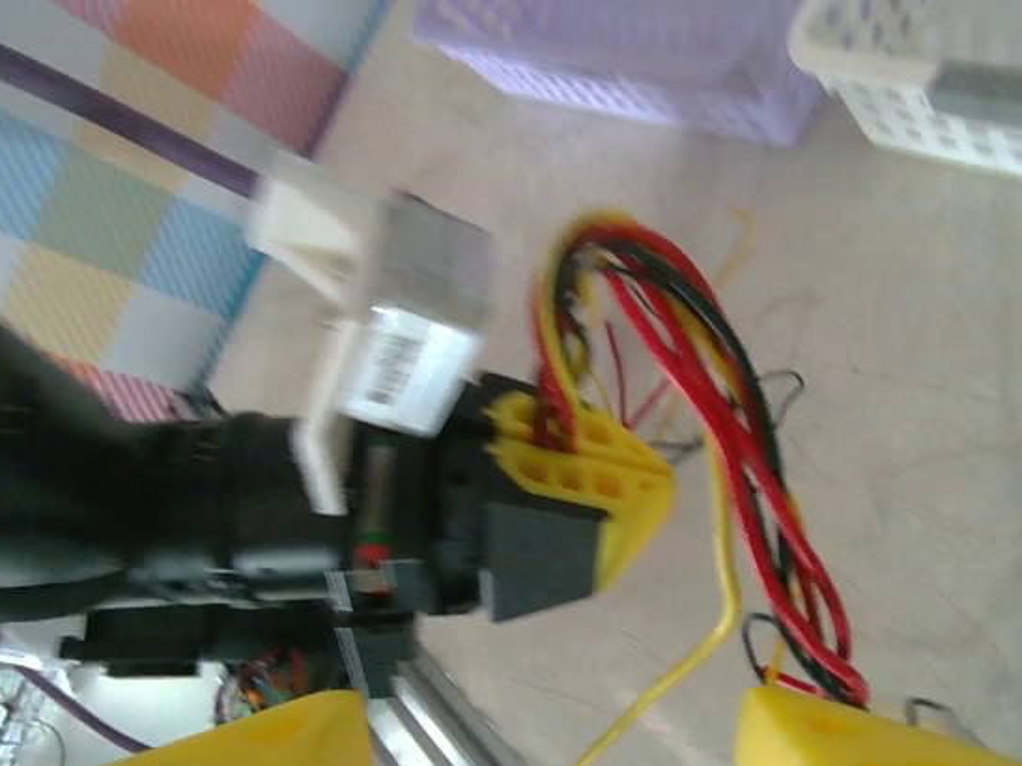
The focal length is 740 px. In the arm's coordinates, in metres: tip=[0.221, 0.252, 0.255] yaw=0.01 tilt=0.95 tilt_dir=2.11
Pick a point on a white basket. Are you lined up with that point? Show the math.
White basket: at (914, 32)
Going straight down, the gripper lands at: (916, 698)
Error right in the image ≈ 0.048 m
Error up in the image ≈ 0.283 m
Image right, in the arm's axes = (cos(yaw), sin(yaw)) = (cos(0.01), sin(0.01)) = (1.000, 0.010)
Image up, in the arm's axes = (-sin(yaw), cos(yaw)) = (-0.010, 1.000)
Move = error right × image right + error up × image up = 0.048 × (1.000, 0.010) + 0.283 × (-0.010, 1.000) = (0.045, 0.283) m
New position = tip + move = (0.221, 0.252) + (0.045, 0.283) = (0.266, 0.535) m
Length of the move = √(0.045² + 0.283²) = 0.287 m
Lined up (within 0.02 m)? 0.287 ≥ 0.02, so no
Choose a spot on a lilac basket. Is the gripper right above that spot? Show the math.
Lilac basket: at (744, 88)
Going straight down, the gripper lands at: (916, 698)
Error right in the image ≈ -0.017 m
Error up in the image ≈ 0.255 m
Image right, in the arm's axes = (cos(yaw), sin(yaw)) = (cos(0.01), sin(0.01)) = (1.000, 0.010)
Image up, in the arm's axes = (-sin(yaw), cos(yaw)) = (-0.010, 1.000)
Move = error right × image right + error up × image up = -0.017 × (1.000, 0.010) + 0.255 × (-0.010, 1.000) = (-0.020, 0.255) m
New position = tip + move = (0.221, 0.252) + (-0.020, 0.255) = (0.201, 0.507) m
Length of the move = √((-0.020)² + 0.255²) = 0.256 m
Lined up (within 0.02 m)? 0.256 ≥ 0.02, so no
